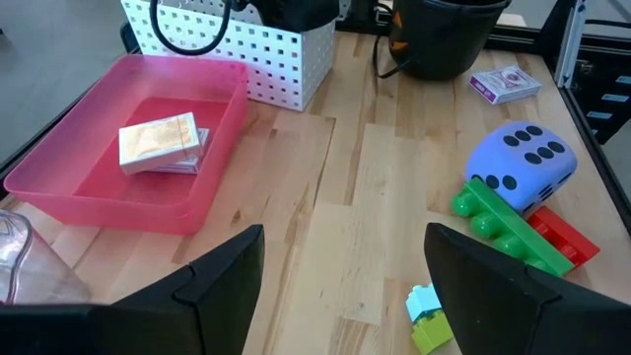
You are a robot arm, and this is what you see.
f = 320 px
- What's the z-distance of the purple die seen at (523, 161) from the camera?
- Roughly 32.4 centimeters.
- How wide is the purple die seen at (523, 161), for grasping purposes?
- Roughly 9.2 centimeters.
